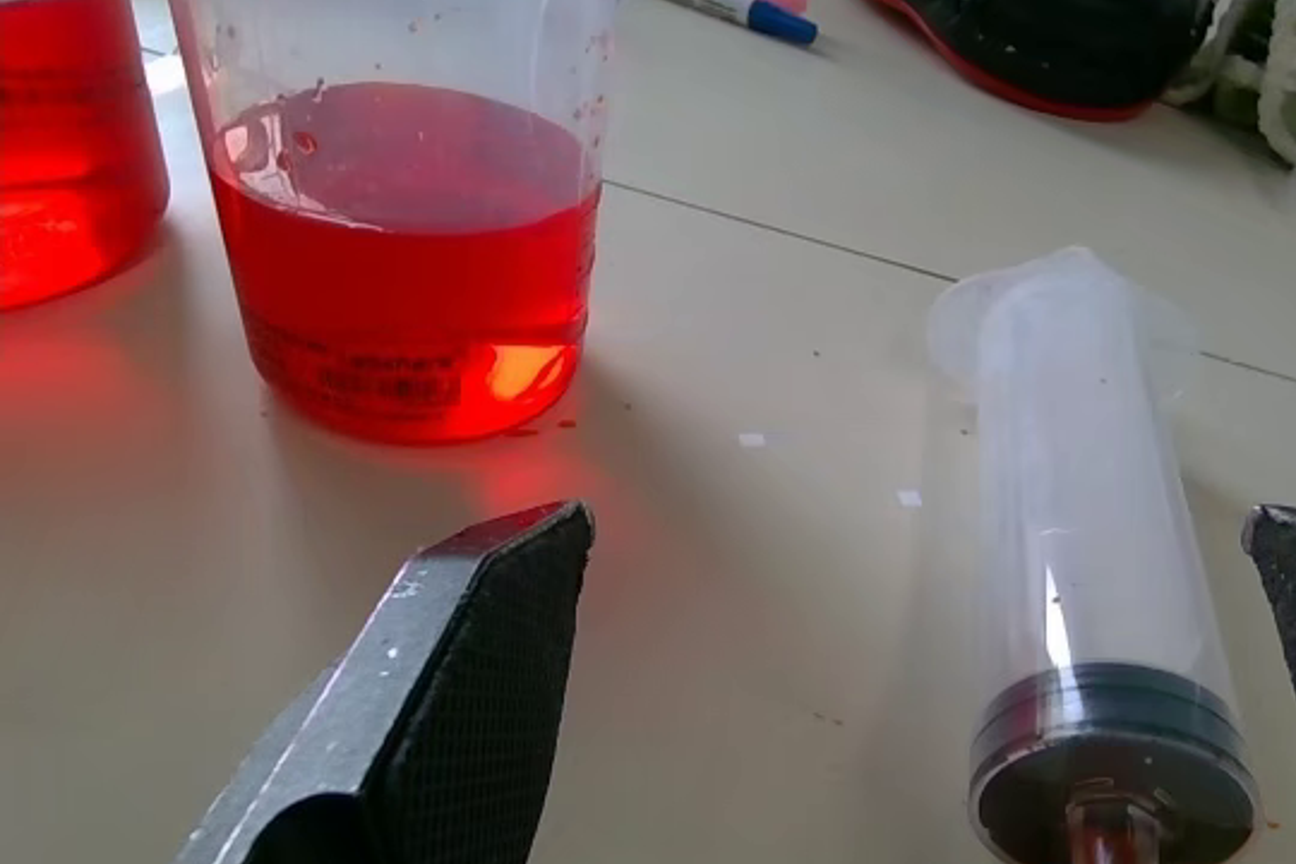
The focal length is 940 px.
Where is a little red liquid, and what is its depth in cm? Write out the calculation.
Location: (409, 224)
Edge pixels: (231, 261), (591, 261)
Apparent size = 591 - 231 = 360 px
Actual size ≈ 6.4 cm
Depth = focal length * actual size / apparent size = 940 * 6.4 / 360 = 16.7 cm
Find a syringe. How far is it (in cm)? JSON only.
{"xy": [1112, 783], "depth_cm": 11.9}
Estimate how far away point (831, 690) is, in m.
0.15
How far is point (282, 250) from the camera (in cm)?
16.0
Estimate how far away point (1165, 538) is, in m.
0.15
